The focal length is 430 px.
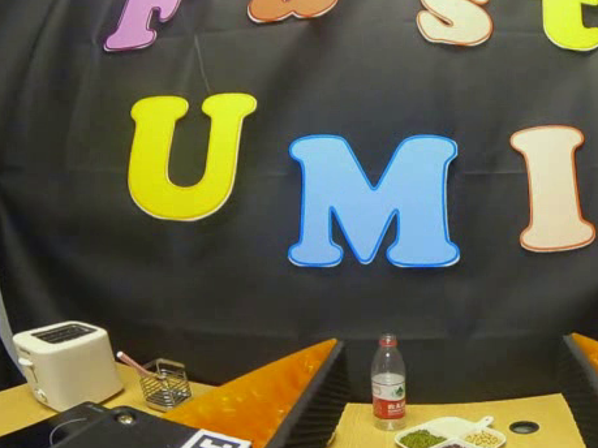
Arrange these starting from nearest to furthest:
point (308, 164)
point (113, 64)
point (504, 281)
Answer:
1. point (504, 281)
2. point (308, 164)
3. point (113, 64)

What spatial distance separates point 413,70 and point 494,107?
201mm

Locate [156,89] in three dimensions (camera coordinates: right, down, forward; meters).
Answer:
(-0.384, -0.357, 0.975)

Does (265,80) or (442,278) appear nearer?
(442,278)

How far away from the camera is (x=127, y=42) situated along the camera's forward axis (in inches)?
39.74

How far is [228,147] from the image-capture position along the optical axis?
91.9 centimetres

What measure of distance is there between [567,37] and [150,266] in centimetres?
117.2

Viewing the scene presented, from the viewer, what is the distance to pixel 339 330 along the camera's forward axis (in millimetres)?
851

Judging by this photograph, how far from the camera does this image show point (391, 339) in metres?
0.716

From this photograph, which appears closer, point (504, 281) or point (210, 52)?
point (504, 281)

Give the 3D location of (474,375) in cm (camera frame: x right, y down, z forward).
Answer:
(33.4, 37.1, 76.8)

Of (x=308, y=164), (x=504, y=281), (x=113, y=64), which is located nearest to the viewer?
(x=504, y=281)

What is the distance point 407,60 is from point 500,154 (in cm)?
31.7

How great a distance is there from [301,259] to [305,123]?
327mm

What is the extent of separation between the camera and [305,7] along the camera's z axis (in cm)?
90.9

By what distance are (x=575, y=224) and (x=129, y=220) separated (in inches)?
39.65

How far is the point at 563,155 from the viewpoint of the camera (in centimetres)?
72.6

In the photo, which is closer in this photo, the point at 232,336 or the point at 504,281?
the point at 504,281

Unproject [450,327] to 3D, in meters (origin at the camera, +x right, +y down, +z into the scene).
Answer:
(0.290, 0.245, 0.787)

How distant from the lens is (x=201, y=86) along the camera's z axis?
94.8 centimetres

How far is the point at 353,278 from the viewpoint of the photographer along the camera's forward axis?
844 millimetres

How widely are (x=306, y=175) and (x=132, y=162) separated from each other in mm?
446

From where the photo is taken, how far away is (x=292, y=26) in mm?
910
